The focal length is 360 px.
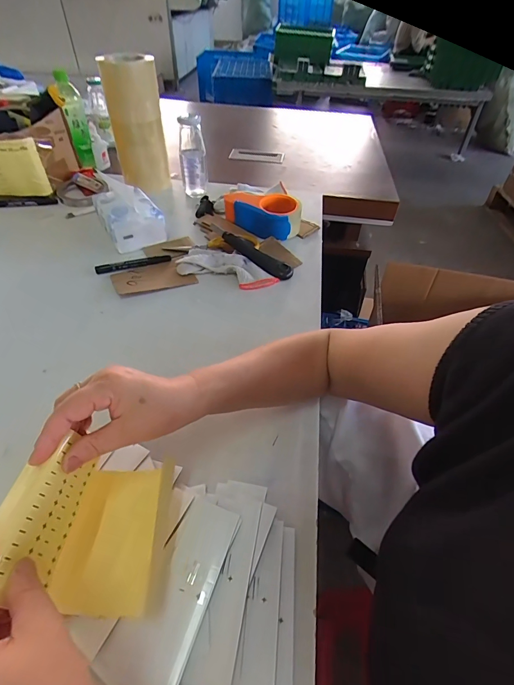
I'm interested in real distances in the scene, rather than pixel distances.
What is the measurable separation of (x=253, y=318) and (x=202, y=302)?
0.090m

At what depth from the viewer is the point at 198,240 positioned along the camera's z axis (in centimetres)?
73.0

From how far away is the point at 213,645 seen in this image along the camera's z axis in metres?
0.275

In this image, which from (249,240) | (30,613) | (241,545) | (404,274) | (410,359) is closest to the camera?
(30,613)

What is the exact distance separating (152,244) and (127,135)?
0.291m

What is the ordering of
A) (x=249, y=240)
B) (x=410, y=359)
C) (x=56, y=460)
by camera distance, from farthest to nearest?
(x=249, y=240) → (x=410, y=359) → (x=56, y=460)

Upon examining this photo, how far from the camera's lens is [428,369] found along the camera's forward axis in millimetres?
351

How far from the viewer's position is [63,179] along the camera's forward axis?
841 mm

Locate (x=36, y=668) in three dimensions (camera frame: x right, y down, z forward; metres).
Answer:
(-0.113, 0.168, 0.184)

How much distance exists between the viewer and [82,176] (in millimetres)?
836

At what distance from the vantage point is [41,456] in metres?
0.270

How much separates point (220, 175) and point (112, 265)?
1.759ft

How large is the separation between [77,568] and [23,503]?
0.096 meters

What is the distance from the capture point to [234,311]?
591 millimetres

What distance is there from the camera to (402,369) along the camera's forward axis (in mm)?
371

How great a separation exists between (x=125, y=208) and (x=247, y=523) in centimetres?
56.9

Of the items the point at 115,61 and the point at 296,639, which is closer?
the point at 296,639

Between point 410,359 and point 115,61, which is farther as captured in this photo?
point 115,61

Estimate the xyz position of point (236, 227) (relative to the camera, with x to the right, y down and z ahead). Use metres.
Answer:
(-0.042, -0.236, 0.733)

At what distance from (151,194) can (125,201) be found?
0.841 feet

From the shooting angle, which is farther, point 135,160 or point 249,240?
point 135,160

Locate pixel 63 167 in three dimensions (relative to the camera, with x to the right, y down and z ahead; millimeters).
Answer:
(-453, -409, 837)

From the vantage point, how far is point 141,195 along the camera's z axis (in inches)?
27.59
